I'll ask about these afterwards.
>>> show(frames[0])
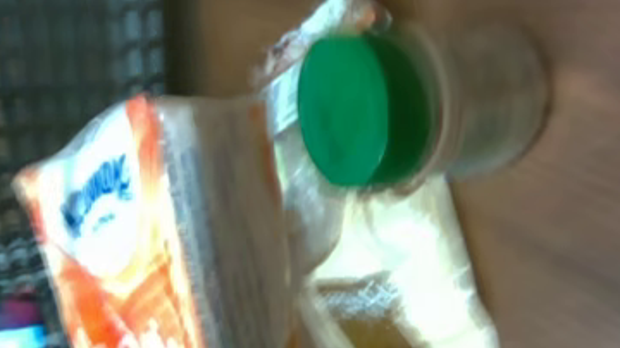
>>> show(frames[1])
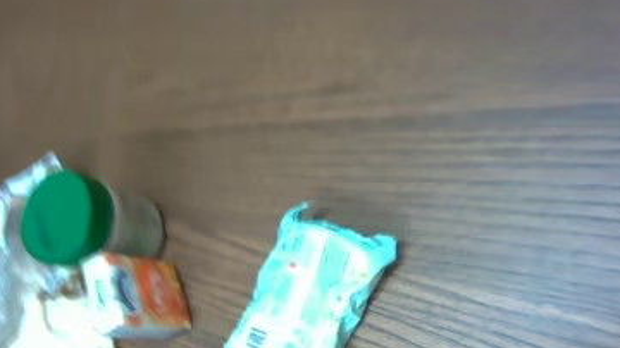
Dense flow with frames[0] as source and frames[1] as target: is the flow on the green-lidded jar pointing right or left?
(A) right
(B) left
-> (B) left
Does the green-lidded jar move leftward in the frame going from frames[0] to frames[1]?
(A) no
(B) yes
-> (B) yes
